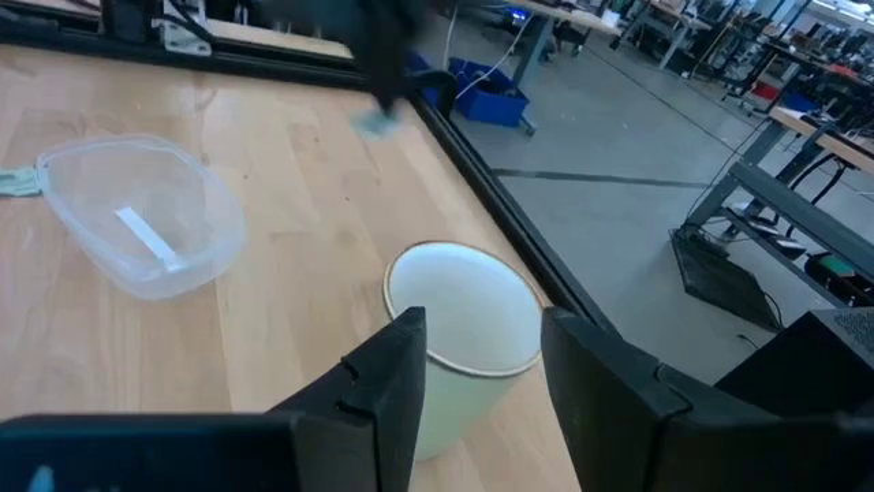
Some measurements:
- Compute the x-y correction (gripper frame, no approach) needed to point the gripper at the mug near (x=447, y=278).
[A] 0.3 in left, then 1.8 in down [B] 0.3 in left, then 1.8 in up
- A
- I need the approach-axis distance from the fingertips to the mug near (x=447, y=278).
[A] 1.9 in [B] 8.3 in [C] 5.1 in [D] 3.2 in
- C
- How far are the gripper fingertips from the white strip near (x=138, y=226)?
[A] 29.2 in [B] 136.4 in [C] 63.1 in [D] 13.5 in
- D
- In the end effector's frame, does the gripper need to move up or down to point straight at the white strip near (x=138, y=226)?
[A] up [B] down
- B
